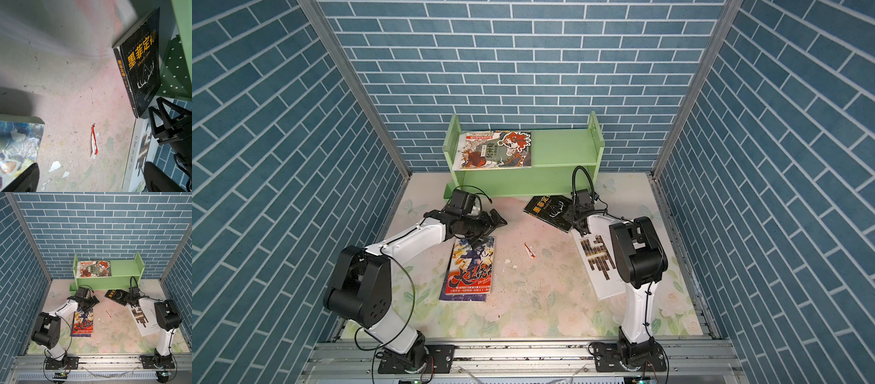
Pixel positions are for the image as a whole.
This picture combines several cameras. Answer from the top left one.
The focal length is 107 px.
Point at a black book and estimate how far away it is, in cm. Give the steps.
Pixel: (142, 66)
Opposite edges: (136, 29), (137, 118)
Size in the image = sqrt((137 - 136)**2 + (118 - 29)**2) = 89 px
Actual size ~ 20.9 cm
Distance from the camera = focal length * actual size / size in the image = 107 * 20.9 / 89 = 25.1 cm
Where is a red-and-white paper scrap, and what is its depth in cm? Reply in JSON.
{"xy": [94, 142], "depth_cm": 23.5}
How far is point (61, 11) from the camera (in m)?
0.14
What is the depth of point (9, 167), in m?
0.11
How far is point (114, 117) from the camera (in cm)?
26.5
